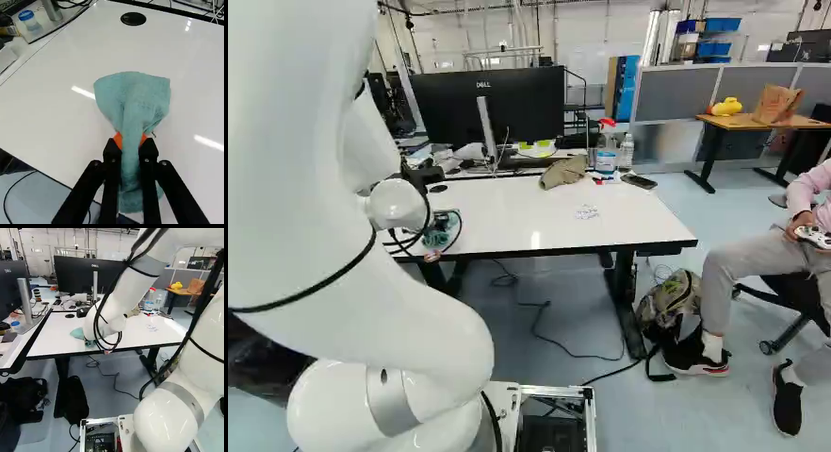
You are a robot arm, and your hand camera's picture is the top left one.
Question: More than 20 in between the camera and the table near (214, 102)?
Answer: No

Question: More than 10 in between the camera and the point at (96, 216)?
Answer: Yes

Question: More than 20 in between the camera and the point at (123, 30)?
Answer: No

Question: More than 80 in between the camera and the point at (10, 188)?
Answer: No

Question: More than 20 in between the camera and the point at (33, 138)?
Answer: No

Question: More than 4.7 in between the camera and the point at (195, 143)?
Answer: Yes

